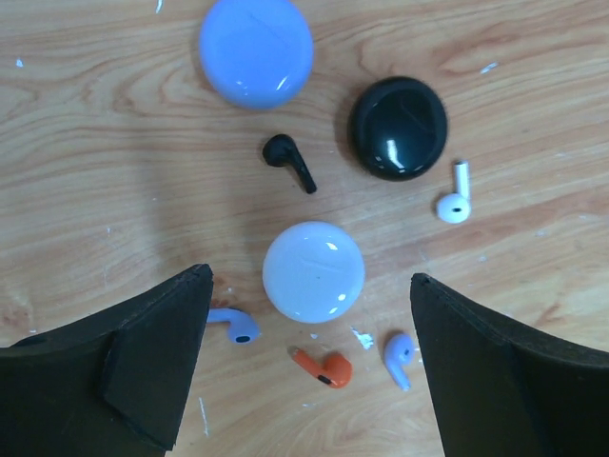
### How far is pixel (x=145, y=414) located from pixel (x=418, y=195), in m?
0.16 metres

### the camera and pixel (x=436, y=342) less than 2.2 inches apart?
nope

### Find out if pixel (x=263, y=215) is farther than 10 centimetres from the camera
yep

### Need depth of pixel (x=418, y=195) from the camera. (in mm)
198 millimetres

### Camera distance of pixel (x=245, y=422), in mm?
197 millimetres

